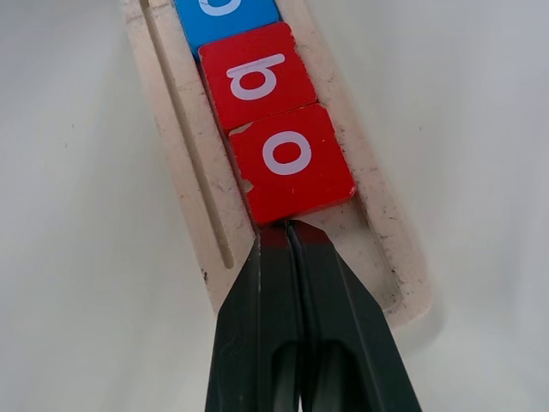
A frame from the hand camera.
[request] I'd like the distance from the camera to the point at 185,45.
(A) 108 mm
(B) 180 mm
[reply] A
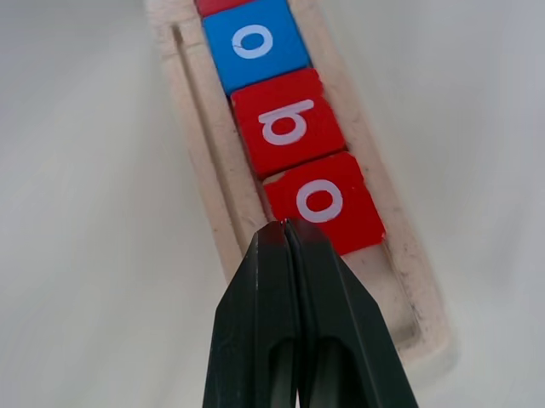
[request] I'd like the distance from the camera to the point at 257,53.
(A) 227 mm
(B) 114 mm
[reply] B
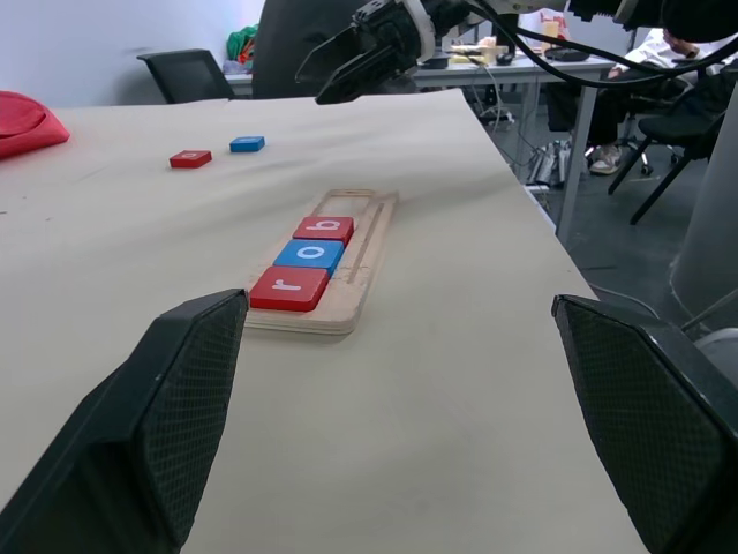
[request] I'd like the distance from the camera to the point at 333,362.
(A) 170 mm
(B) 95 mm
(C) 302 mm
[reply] A
